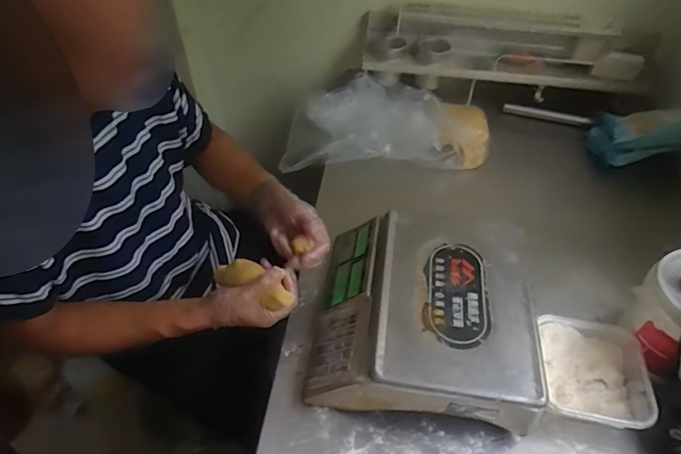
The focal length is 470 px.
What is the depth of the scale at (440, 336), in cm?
75.9
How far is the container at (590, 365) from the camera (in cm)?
72.2
